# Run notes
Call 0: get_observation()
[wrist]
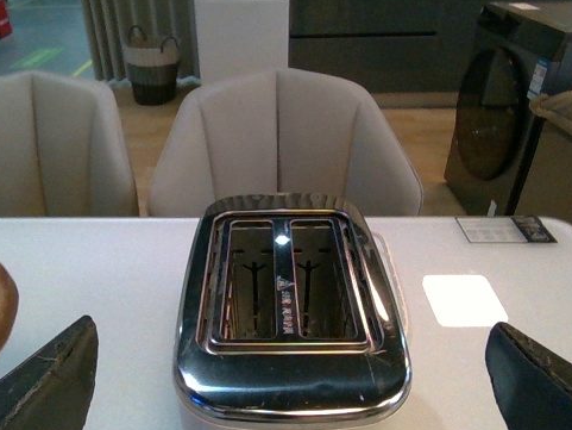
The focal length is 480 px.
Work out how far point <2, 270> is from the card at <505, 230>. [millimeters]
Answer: That's roughly 716 mm.
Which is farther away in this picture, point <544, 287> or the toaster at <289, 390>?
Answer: Point <544, 287>, I'd say.
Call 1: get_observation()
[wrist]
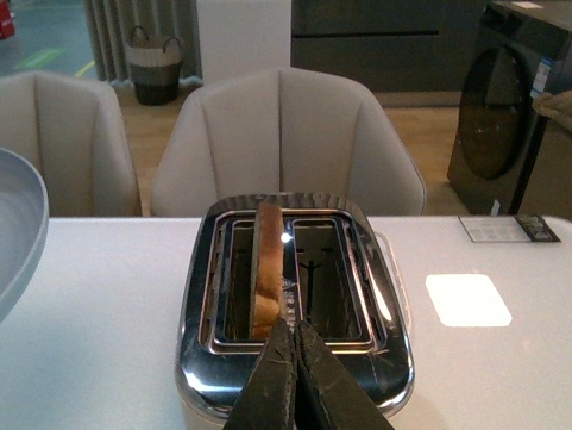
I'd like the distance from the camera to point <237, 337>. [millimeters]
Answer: 331 mm.
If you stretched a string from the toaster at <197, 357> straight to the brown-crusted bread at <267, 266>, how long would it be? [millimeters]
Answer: Straight line: 75 mm.
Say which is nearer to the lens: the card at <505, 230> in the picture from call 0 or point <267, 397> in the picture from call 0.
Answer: Point <267, 397> in the picture from call 0, by the look of it.
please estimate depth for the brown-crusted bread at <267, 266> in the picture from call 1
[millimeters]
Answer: Estimated at 320 mm.
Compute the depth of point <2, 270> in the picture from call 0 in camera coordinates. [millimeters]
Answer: Estimated at 276 mm.
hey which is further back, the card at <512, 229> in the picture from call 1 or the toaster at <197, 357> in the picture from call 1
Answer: It's the card.
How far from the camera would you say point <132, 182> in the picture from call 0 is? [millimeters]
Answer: I'd estimate 879 mm.
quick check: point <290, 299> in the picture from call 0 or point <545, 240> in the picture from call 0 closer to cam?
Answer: That would be point <290, 299> in the picture from call 0.
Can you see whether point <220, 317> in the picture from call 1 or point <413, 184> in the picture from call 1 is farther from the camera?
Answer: My answer is point <413, 184> in the picture from call 1.
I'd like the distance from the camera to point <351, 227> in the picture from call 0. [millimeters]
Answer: 416 mm or so.
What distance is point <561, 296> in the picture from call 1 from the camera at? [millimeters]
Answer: I'd say 647 mm.
